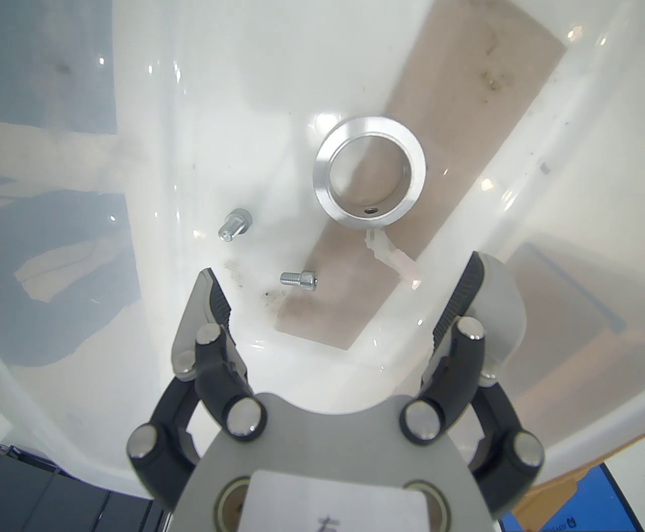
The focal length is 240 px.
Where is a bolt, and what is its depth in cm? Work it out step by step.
Location: (299, 278)
Edge pixels: (280, 281), (317, 281)
Apparent span = 317 − 280 = 37 px
Real span ≈ 2.4 cm
Depth = focal length × real span ÷ apparent span = 240 × 2.4 ÷ 37 = 15.6 cm
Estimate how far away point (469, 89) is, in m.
0.101
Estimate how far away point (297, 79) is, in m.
0.097
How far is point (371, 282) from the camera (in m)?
0.160
